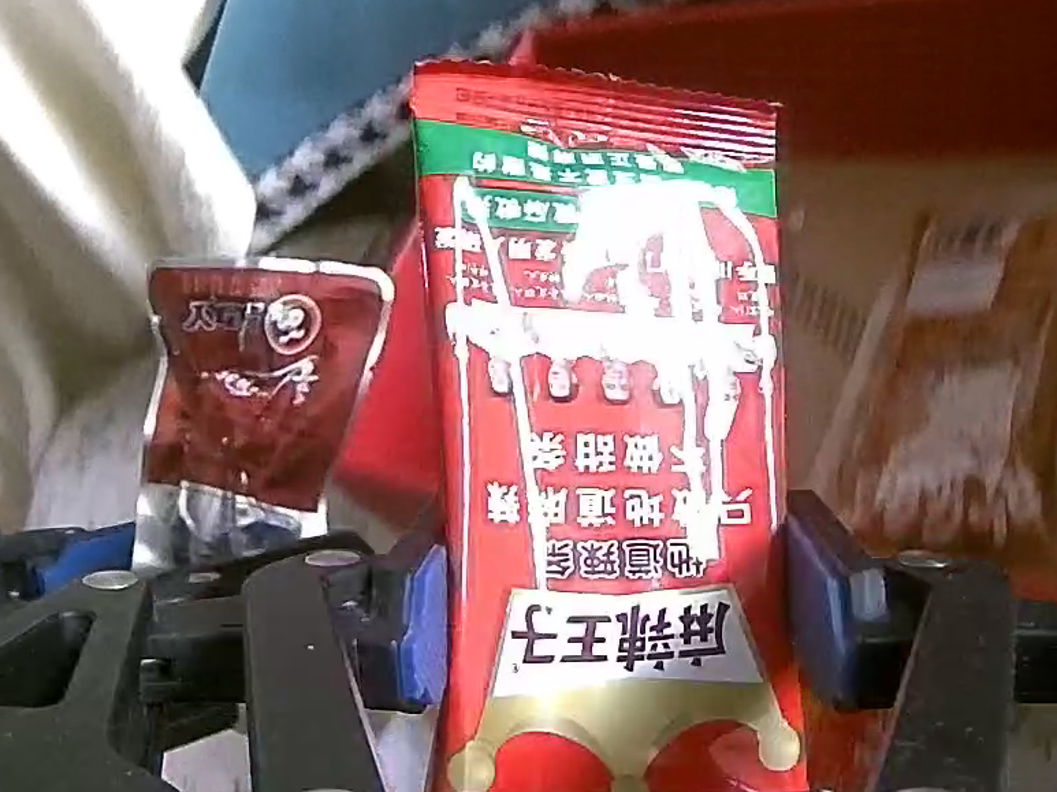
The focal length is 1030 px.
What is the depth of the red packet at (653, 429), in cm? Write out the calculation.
True size ~ 4.1 cm
Edge pixels: (444, 439), (781, 424)
Size in pixels = sqrt((781 - 444)**2 + (439 - 424)**2) = 337 px
Distance = focal length * true size / size in pixels = 1030 * 4.1 / 337 = 12.5 cm
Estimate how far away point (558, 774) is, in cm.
10.9
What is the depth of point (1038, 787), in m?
0.208
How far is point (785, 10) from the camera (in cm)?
31.2
